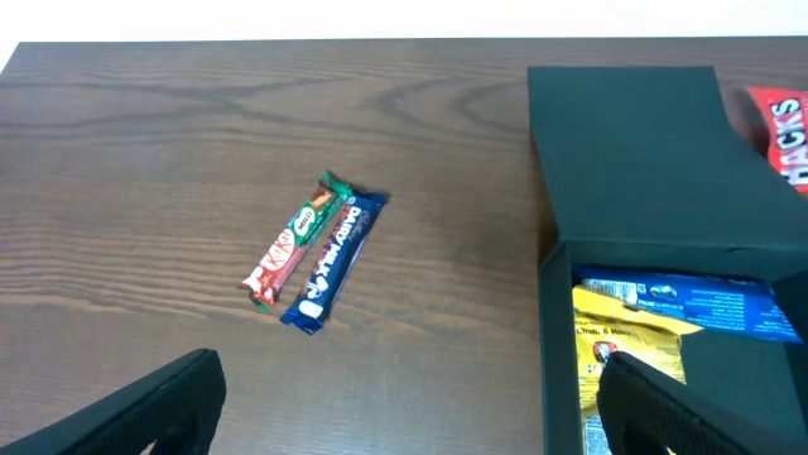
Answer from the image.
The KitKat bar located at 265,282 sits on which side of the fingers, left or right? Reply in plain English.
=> In this image, the KitKat bar located at 265,282 sits on the gripper's left.
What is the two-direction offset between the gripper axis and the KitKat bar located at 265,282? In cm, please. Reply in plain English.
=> The in-plane displacement from the gripper axis to the KitKat bar located at 265,282 amounts to 13.0 cm left and 13.9 cm down.
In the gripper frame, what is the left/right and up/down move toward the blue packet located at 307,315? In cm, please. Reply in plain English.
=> The in-plane displacement from the gripper axis to the blue packet located at 307,315 amounts to 8.7 cm left and 15.5 cm down.
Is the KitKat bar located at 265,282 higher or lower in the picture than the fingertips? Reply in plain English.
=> The KitKat bar located at 265,282 is higher in the picture.
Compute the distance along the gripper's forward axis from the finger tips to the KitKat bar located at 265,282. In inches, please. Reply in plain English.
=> The gripper's remaining advance to be level with the KitKat bar located at 265,282 is 9.6 in.
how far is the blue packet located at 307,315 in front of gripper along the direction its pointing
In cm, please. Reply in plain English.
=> The gripper's remaining advance to be level with the blue packet located at 307,315 is 21.8 cm.
